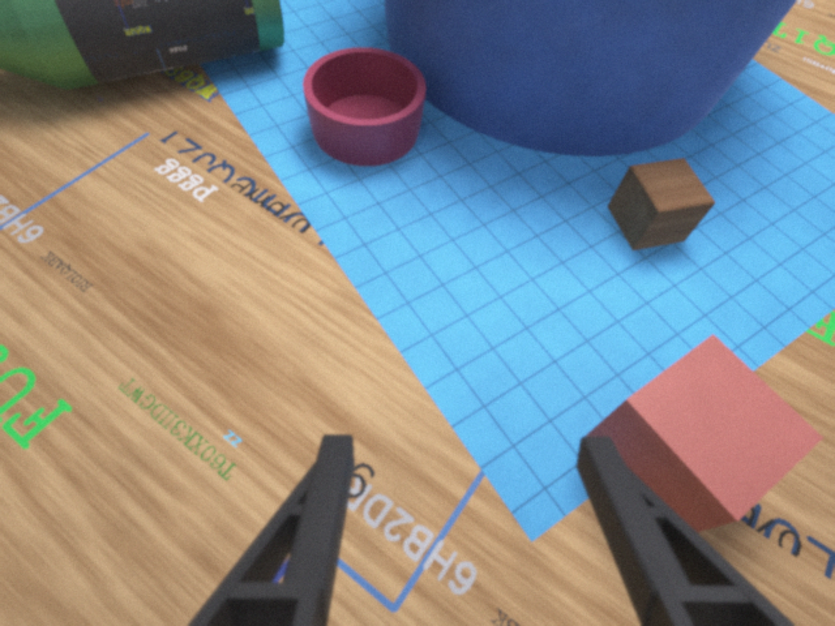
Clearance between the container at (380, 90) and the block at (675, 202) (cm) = 11.0
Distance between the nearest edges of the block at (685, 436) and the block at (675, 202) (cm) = 7.3
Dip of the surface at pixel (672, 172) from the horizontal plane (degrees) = 0
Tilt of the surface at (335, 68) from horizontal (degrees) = 88
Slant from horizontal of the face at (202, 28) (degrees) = 90
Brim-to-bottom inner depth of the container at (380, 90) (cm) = 2.6
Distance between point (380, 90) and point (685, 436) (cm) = 24.5
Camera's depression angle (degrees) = 59
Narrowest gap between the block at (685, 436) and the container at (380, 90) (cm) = 17.1
